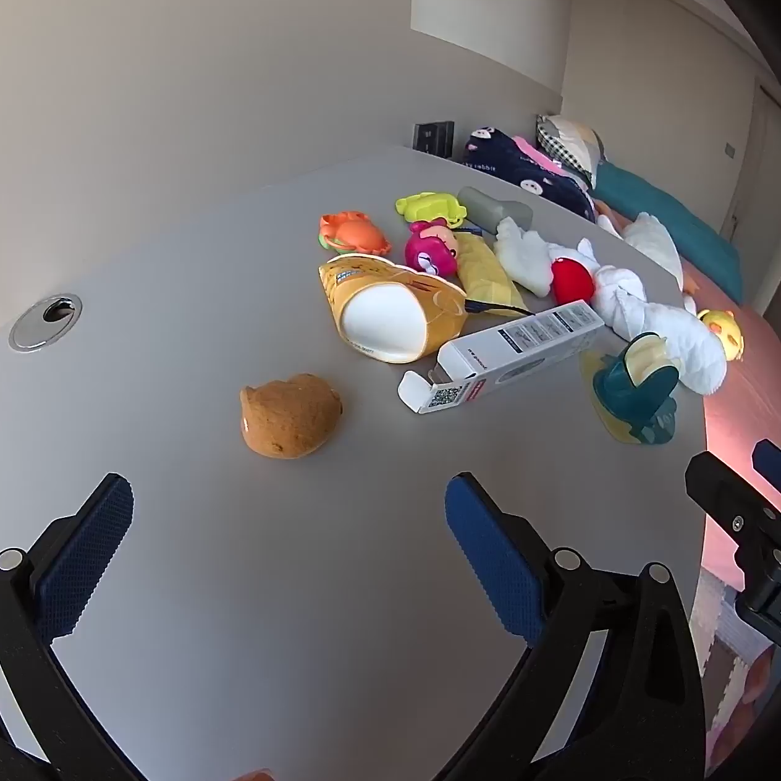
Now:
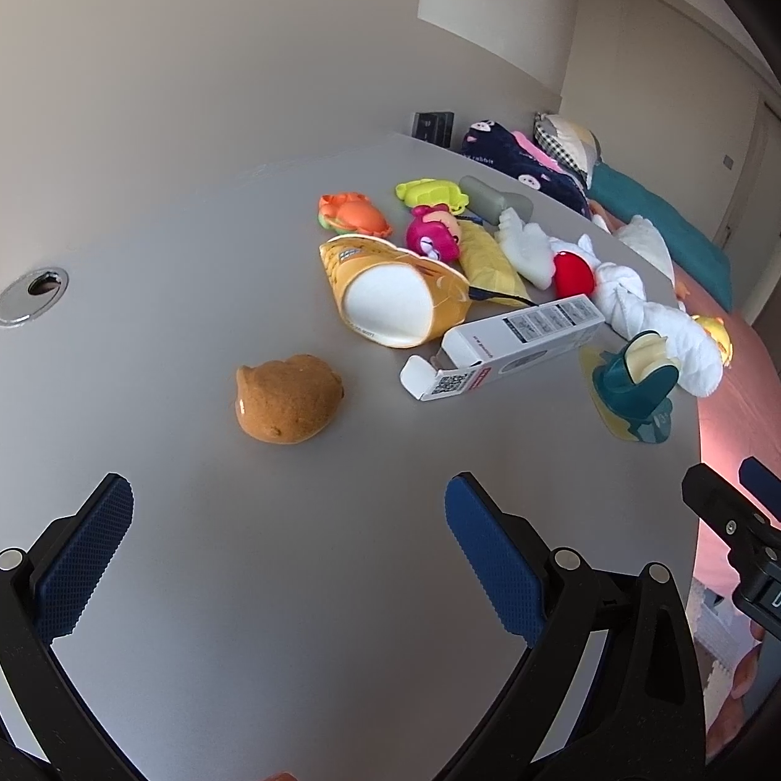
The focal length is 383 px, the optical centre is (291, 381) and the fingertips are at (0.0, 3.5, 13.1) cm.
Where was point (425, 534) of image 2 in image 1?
[425, 541]
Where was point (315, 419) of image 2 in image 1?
[314, 435]
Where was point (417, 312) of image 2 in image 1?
[412, 329]
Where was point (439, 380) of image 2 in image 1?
[435, 394]
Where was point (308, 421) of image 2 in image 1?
[307, 437]
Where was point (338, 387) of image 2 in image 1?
[337, 404]
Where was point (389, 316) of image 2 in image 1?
[385, 333]
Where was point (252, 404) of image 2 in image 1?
[255, 422]
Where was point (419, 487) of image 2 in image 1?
[418, 495]
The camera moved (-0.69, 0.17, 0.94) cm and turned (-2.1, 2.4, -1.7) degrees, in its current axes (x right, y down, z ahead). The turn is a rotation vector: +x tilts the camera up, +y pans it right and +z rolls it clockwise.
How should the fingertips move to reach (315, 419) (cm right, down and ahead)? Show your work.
Match in image 1: (314, 435)
Lens distortion: small
Corrected for the turn = (314, 435) rotated by (2.1, -2.4, 1.7) degrees = (296, 421)
Shift in x = 296 - 315 = -19 px
Pixels from centre = 296 - 291 = 5 px
Depth = (focal length · move right - pixels from centre · move ahead) / shift = (383 · (-0.69) - 5 · 0.94) / (-19) = (-264.27 - 4.7) / (-19) = -268.97 / (-19) = 14.2 cm
Right of the camera = (x - centre x) · depth / focal length = (315 - 291) · 14.2 / 383 = 0.9 cm
Down from the camera = (y - centre y) · depth / focal length = (419 - 381) · 14.2 / 383 = 1.4 cm
Offset = (right, down, depth) - fingertips = (0.9, 1.4, 14.2) - (0.0, 3.5, 13.1) = (0.9, -2.1, 1.1) cm
Would the fingertips close on that exact spot? no
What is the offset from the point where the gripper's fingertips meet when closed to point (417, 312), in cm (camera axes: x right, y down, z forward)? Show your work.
Match in image 1: (412, 329)
Lens distortion: too large to triangulate
Depth by eye ≈ 16.8 cm
Right of the camera ≈ 5.9 cm
Down from the camera ≈ -3.1 cm
Offset = (right, down, depth) - fingertips = (5.9, -3.1, 16.8) - (0.0, 3.5, 13.1) = (5.9, -6.6, 3.7) cm
Would the fingertips close on that exact spot? no
